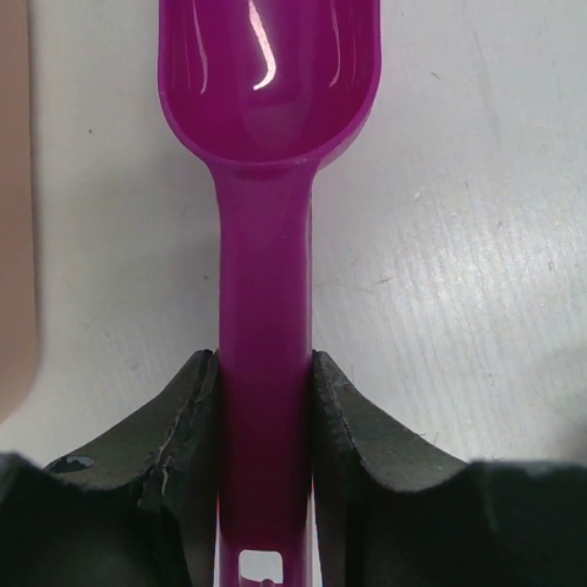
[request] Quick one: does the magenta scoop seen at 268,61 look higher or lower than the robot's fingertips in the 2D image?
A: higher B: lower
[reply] A: higher
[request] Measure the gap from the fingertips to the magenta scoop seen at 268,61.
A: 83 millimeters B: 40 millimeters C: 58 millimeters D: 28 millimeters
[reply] A: 83 millimeters
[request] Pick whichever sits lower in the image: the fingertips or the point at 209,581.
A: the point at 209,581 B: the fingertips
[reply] A: the point at 209,581
